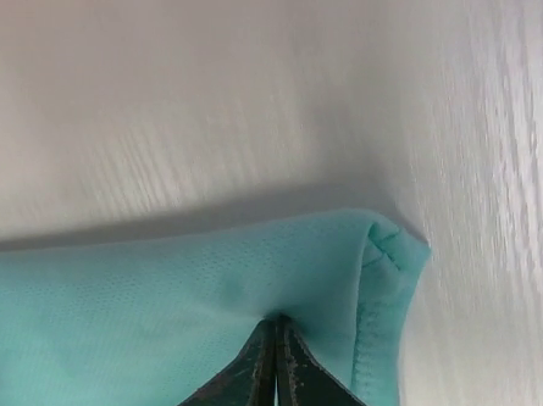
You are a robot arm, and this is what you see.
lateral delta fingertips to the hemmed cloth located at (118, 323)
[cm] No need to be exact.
5 cm left
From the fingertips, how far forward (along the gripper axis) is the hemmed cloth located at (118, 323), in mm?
Approx. 5 mm
